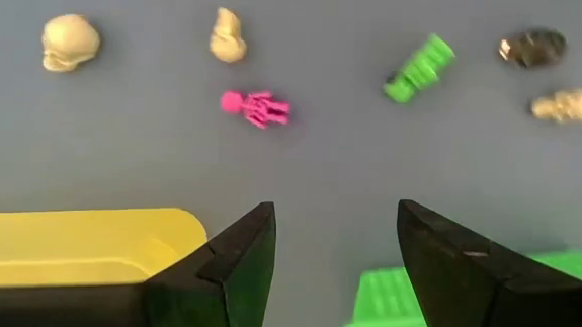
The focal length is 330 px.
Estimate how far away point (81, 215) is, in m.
0.19
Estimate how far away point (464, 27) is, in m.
0.16
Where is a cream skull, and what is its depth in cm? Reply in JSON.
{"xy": [70, 37], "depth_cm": 15.9}
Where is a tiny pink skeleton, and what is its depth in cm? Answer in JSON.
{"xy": [263, 110], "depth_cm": 17.0}
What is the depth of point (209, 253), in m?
0.07
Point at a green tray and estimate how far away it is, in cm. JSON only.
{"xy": [388, 326], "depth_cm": 14.3}
